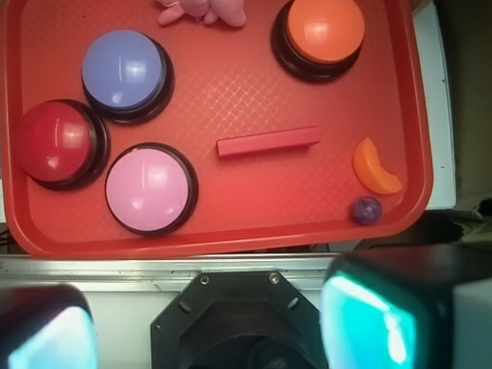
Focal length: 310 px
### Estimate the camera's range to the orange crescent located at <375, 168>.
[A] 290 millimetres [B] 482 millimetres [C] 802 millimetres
A

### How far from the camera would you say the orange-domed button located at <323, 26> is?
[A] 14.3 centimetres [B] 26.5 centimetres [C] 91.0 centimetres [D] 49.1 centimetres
B

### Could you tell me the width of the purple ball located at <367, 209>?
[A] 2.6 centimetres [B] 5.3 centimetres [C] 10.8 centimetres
A

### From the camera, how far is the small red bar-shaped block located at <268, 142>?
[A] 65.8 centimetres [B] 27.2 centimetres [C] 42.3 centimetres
B

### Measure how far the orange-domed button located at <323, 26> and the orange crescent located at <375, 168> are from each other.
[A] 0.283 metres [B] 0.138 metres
B

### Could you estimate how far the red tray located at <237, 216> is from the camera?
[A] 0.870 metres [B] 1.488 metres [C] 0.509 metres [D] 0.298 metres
D

